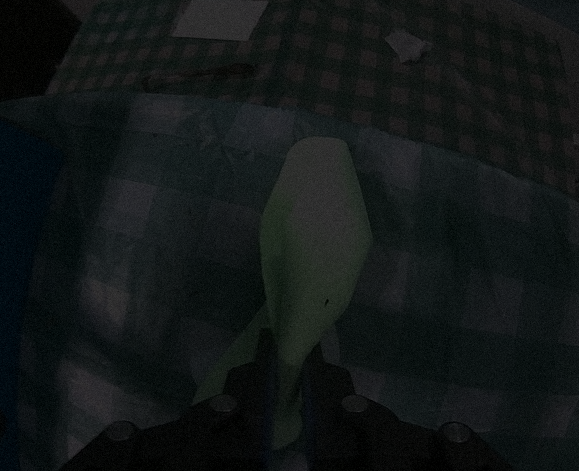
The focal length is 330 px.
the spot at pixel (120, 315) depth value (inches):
6.4
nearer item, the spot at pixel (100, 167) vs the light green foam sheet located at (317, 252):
light green foam sheet located at (317, 252)
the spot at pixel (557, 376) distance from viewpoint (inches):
5.2
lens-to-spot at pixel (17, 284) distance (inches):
6.4
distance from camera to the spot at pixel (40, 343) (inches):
6.6
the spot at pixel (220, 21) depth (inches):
22.9
